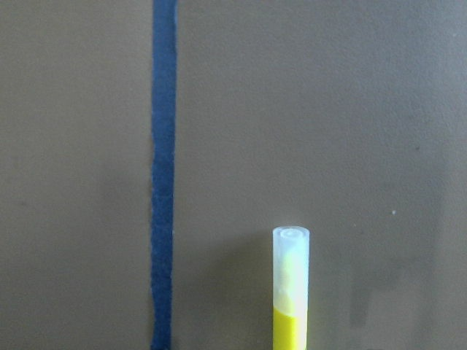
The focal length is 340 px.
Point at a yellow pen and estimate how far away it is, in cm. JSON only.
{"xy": [290, 240], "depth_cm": 14.6}
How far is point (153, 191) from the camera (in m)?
0.149
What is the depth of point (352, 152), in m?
0.146
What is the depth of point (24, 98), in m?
0.141
